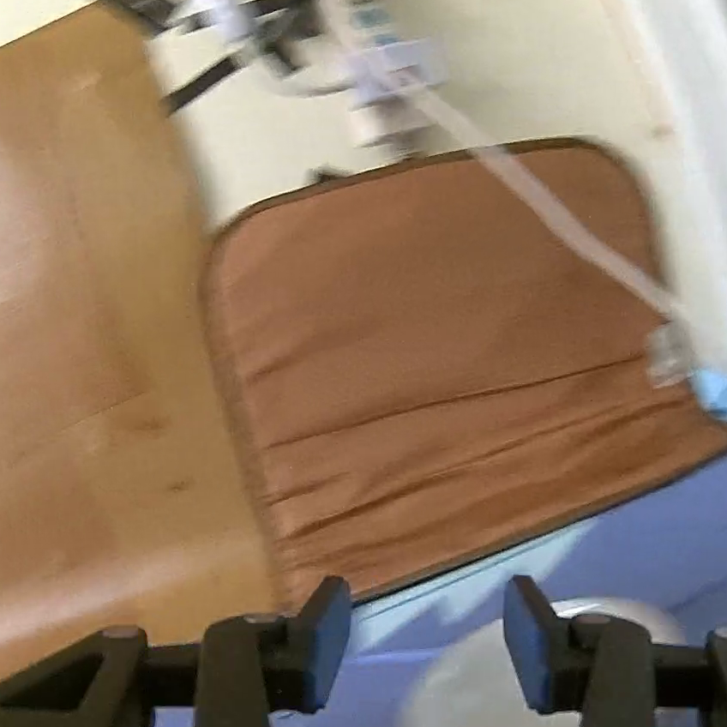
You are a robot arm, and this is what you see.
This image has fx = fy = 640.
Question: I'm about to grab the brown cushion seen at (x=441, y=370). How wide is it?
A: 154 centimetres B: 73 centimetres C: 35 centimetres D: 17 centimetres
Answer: C

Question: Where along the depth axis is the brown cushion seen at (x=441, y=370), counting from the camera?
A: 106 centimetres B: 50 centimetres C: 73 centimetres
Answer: B

